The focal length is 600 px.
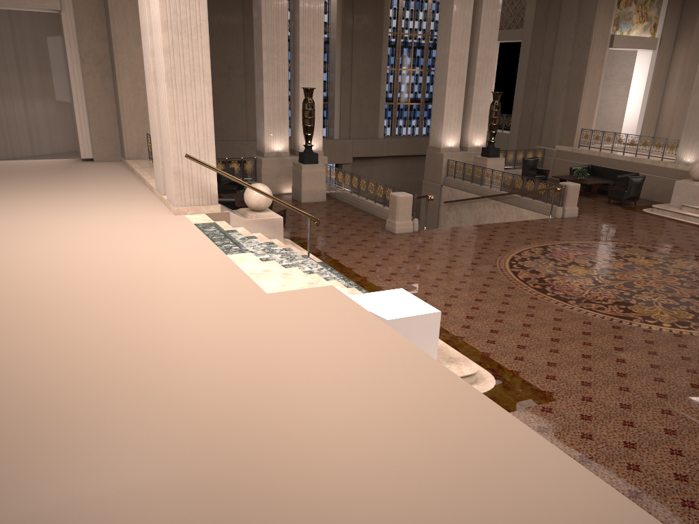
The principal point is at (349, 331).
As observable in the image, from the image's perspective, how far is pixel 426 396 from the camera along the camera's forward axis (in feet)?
14.5

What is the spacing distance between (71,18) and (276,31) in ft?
15.9

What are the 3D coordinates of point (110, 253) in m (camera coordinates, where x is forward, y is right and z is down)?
(7.56, -3.00, -0.97)

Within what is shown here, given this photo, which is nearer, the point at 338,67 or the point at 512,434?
the point at 512,434

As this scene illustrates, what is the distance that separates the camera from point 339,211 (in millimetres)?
14834

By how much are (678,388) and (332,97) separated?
66.5ft

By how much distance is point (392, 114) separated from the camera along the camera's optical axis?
84.3 feet

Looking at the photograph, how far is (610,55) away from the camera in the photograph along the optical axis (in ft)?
81.5

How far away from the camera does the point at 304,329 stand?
5.50 meters

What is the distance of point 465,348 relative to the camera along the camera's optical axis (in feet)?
24.8

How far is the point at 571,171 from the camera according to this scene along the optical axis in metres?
19.0

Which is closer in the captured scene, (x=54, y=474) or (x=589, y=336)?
(x=54, y=474)

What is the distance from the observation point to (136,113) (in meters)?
14.0

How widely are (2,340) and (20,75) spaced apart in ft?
60.0

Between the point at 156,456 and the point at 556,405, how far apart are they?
4.28 metres

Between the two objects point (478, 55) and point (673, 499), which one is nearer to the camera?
point (673, 499)

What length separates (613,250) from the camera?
12.2 m

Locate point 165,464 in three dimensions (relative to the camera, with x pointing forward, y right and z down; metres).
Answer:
(3.57, -1.09, 0.79)

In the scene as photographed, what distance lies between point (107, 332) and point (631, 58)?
25441 mm

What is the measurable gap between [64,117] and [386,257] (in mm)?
15037

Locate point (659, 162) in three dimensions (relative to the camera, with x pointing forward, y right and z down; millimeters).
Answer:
(17337, 8924, -4853)

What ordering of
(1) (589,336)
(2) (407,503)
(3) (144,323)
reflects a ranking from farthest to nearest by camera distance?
(1) (589,336)
(3) (144,323)
(2) (407,503)

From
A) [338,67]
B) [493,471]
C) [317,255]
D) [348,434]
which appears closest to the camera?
[493,471]
